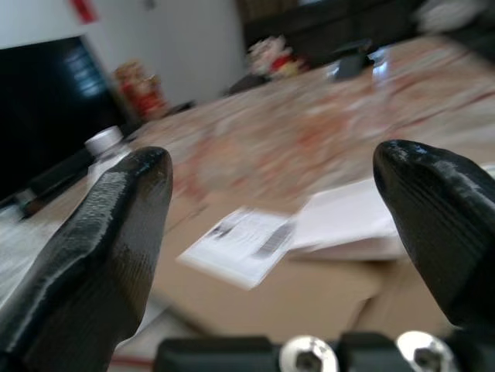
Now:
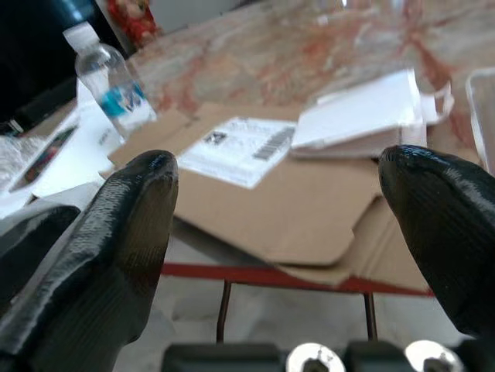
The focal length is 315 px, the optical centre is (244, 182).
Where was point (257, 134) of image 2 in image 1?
[259, 229]
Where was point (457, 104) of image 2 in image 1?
hidden
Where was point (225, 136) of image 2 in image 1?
[229, 229]
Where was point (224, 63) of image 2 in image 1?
[228, 148]
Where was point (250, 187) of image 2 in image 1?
[251, 287]
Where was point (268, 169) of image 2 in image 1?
[269, 268]
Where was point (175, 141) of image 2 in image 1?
[182, 232]
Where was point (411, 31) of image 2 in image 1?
[394, 128]
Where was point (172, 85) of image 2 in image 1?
[179, 168]
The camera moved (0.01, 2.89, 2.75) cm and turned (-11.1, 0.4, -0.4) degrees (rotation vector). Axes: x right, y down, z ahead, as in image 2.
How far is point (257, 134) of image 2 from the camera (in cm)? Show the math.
In image 1: (259, 229)
Lens distortion: small
Corrected for the turn = (259, 229) rotated by (11.1, -0.4, 0.4) degrees = (257, 168)
Shift in y = 168 − 134 = 34 px
Pixels from centre = 168 − 182 = -14 px
Depth = (focal length × move down − pixels from centre × move ahead) ÷ shift = (315 × 2.89 − (-14) × 2.75) ÷ 34 = (910.35 − (-38.5)) ÷ 34 = 948.85 ÷ 34 = 27.9 cm
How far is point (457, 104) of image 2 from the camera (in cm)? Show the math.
In image 1: hidden, so can't triangulate
Depth by eye ≈ 23.1 cm
